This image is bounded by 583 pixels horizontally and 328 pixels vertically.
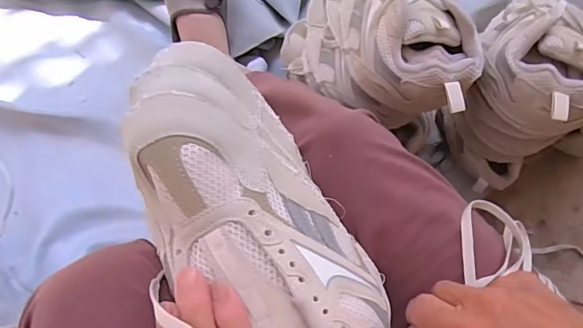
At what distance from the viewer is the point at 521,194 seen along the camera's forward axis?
0.667m

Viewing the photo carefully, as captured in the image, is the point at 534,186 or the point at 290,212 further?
the point at 534,186

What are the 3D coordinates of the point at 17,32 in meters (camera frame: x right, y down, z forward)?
(-0.418, -0.202, 0.802)

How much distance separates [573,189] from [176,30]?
0.660 meters

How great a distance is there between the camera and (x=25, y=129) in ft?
2.528

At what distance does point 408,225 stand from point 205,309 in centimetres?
16.1

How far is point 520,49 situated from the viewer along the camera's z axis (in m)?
0.431

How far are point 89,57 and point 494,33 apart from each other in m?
0.629

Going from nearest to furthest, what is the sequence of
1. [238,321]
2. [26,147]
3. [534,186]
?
[238,321] → [534,186] → [26,147]

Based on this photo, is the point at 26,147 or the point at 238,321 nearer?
the point at 238,321

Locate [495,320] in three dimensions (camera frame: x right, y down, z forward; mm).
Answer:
(119, 92, 238)

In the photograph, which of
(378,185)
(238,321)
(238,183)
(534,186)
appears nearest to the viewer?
(238,321)

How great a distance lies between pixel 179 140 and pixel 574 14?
0.425 metres

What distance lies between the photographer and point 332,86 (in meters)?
0.527

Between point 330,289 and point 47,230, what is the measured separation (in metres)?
0.590

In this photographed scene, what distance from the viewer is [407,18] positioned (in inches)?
16.69

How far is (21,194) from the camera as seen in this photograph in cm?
76.4

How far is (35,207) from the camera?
2.445 feet

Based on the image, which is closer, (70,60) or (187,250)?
(187,250)

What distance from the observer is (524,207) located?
66.3 cm

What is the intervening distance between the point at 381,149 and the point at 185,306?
7.38 inches

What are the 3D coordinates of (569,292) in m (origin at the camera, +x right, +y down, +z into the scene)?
(0.431, 0.199, 0.617)

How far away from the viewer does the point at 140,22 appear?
800 millimetres
